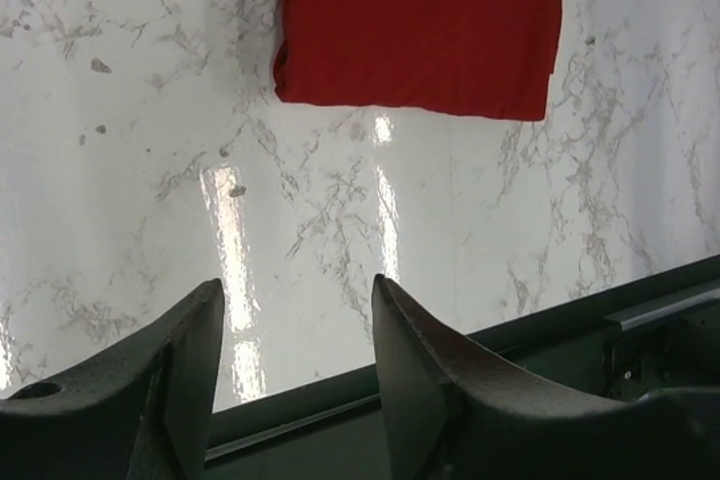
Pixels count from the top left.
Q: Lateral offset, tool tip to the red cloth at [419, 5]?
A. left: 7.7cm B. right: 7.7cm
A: B.
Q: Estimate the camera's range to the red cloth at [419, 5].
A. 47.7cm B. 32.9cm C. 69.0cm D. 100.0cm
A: B.
